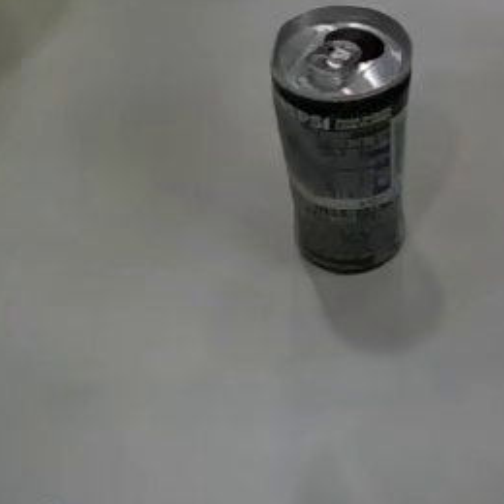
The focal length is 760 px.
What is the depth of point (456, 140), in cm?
39.4
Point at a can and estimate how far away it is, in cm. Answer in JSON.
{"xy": [338, 94], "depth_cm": 26.3}
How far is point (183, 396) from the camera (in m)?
0.31
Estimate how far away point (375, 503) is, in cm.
28.5
